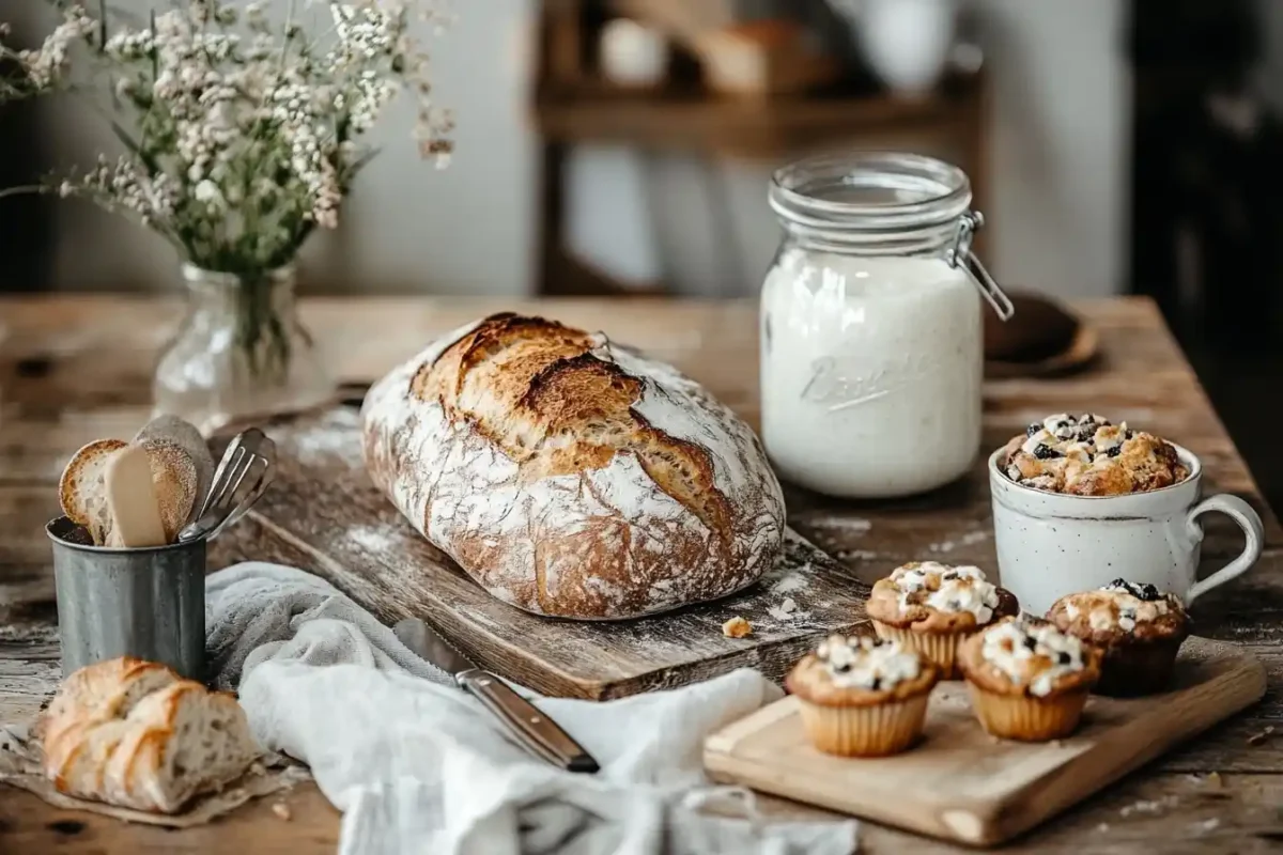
[request] Give the depth of the knife relative to the camera.
[reply] 1.11 m
[request] From where this photo was taken, how far away is the white ceramic mug?
[reply] 1.18 m
[request] How far does the camera sit from the glass jar at <874, 325>?
[reply] 1.33 m
[request] What depth would a depth sensor at the camera report for pixel <853, 623>?
[reply] 1.19 m
[request] In this picture, how far from the camera is the sourdough bread loaf at <571, 470>?
[reply] 1.21 m
